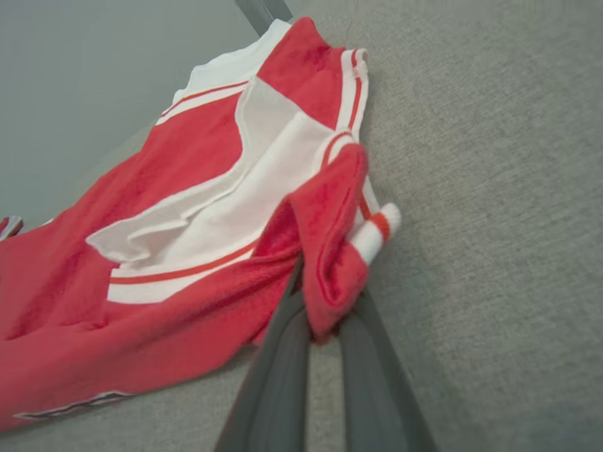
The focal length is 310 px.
I'm checking: pixel [591, 80] further than 18 cm from the camera? (Y/N) -> N.
Measure how far pixel [174, 213] and pixel [208, 242] are from each other. Report lengths in cm. Number only. -> 2.7
Estimate the distance between the camera and pixel [97, 346]. Report lengths in cm. Number only. -> 13.6
Which would the camera see as farther away: pixel [180, 271] or pixel [462, 340]? -> pixel [180, 271]
In the actual world, pixel [269, 61] is how far from pixel [180, 271] in cm? Number only. -> 13.4
Given 10 cm, is pixel [269, 61] nearer the camera than that? (Y/N) -> N.
Compute the depth of pixel [208, 242] in camera coordinates. Report lengths in cm. Number only. -> 14.0
distance camera pixel [174, 213]
Report lengths in cm. Number only. -> 15.1
